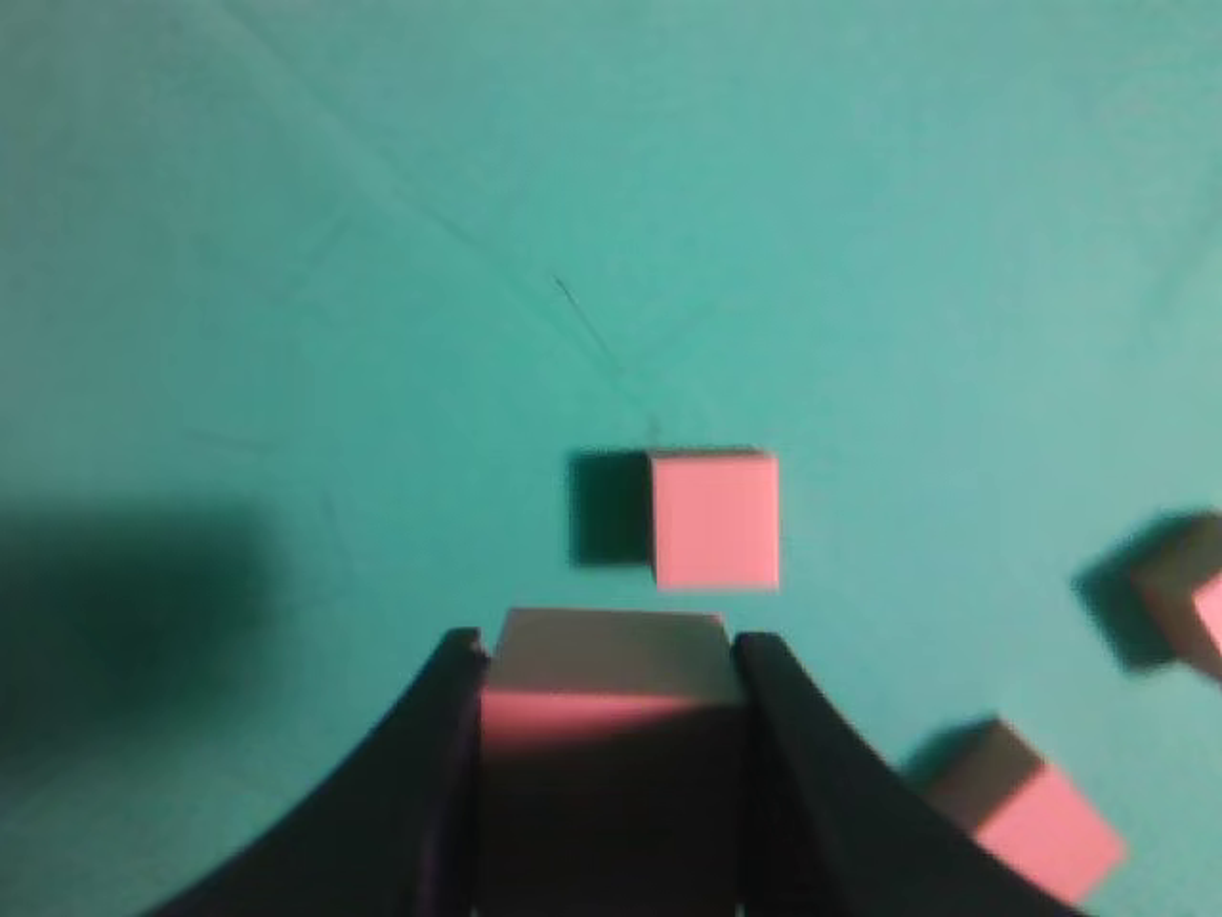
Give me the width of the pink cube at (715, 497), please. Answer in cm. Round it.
Width-wise, the pink cube at (715, 497) comes in at 3 cm.
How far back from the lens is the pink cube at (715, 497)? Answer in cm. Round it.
From the viewpoint of this photo, the pink cube at (715, 497) is 23 cm away.
